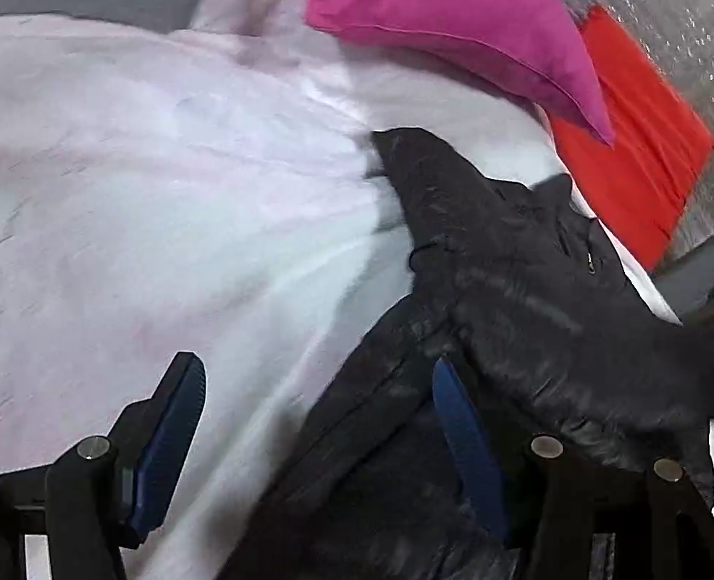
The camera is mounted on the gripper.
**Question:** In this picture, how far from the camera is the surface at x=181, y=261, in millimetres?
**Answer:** 190 millimeters

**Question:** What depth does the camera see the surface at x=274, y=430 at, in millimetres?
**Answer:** 172 millimeters

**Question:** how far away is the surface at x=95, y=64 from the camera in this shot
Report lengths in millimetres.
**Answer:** 221 millimeters

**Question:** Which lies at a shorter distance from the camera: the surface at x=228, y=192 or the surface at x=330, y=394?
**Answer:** The surface at x=330, y=394

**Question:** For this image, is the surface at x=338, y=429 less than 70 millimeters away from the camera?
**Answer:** No

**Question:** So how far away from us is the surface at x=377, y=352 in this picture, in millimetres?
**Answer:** 193 millimeters

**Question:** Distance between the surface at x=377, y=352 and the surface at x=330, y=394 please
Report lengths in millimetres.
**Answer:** 29 millimeters

